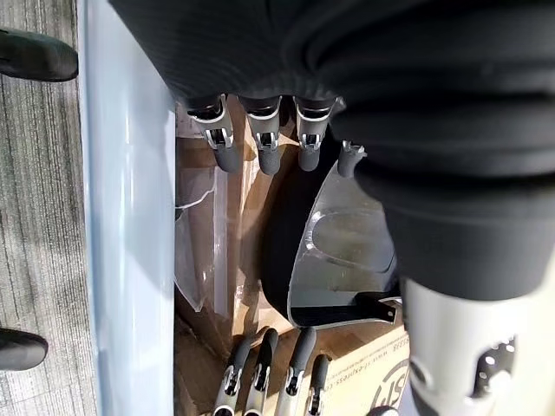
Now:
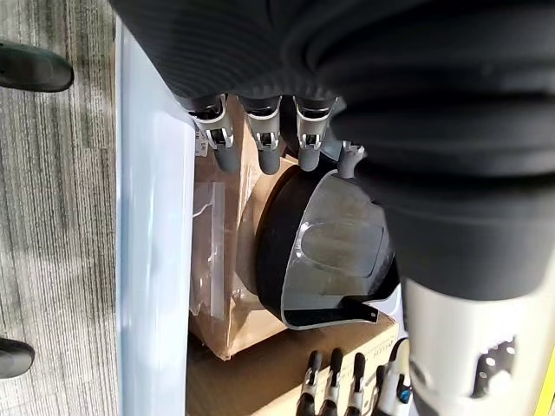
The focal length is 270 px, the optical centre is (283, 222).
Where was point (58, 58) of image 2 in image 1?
[65, 46]
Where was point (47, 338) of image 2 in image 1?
[60, 331]
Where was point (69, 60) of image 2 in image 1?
[76, 48]
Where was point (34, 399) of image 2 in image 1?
[48, 391]
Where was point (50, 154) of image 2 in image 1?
[59, 145]
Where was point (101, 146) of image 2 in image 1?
hidden
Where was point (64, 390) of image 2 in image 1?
[78, 382]
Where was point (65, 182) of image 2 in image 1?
[74, 174]
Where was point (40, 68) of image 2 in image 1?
[46, 56]
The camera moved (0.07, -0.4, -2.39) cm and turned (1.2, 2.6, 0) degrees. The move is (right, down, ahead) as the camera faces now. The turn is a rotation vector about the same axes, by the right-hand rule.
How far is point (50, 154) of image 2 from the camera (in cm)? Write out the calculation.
Same point in image 1: (59, 145)
Lens distortion: small
Corrected for the turn = (59, 145) rotated by (-1.2, -2.6, 0) degrees = (39, 148)
Parallax in x = 39 − 50 = -11 px
Pixels from centre = 39 − 283 = -244 px
Depth = (focal length × move right − pixels from centre × move ahead) ÷ parallax = (270 × 0.07 − (-244) × (-2.39)) ÷ (-11) = (18.9 − 583.16) ÷ (-11) = -564.26 ÷ (-11) = 51.3 cm
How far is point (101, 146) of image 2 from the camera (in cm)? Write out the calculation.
Same point in image 1: hidden, so can't triangulate
Estimated depth ≈ 56.4 cm
